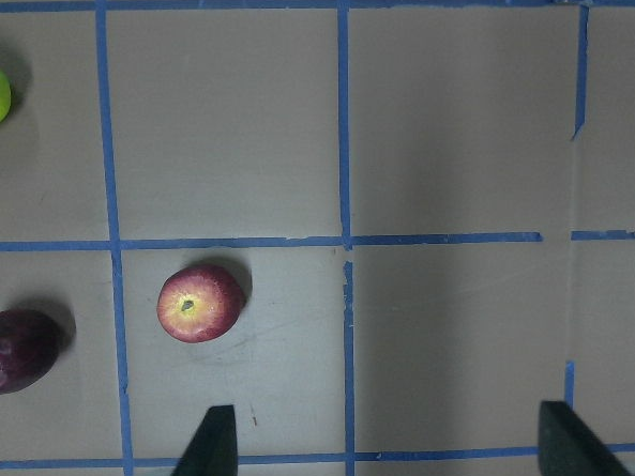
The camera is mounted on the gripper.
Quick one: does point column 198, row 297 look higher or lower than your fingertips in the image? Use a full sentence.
In the image, point column 198, row 297 appears higher than the fingertips.
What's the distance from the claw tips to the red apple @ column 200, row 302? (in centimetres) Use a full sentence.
Measured at the fingertips, my distance to the red apple @ column 200, row 302 is 33.1 centimetres.
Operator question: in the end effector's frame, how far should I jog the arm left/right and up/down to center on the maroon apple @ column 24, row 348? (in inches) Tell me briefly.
Go 12.3 inches left and 3.2 inches down.
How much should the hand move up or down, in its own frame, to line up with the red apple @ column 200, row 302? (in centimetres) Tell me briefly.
The gripper should go 3.7 centimetres down.
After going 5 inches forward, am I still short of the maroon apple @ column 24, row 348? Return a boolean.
true
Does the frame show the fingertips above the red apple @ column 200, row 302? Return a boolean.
False.
